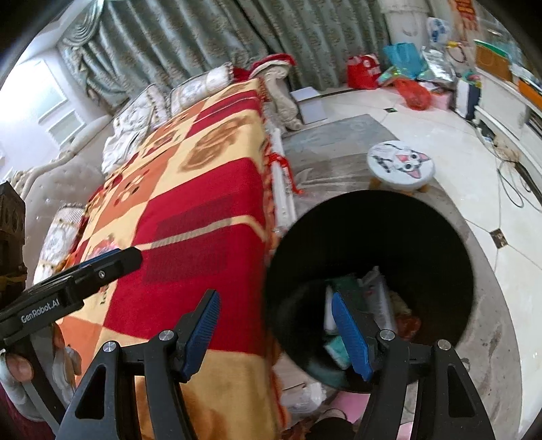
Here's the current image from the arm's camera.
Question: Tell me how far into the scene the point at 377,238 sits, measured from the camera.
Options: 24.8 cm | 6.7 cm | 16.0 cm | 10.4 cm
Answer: 24.8 cm

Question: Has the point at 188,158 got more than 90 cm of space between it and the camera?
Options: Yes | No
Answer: No

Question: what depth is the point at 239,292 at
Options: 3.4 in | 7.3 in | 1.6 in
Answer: 7.3 in

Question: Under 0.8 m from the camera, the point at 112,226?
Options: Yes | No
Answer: Yes

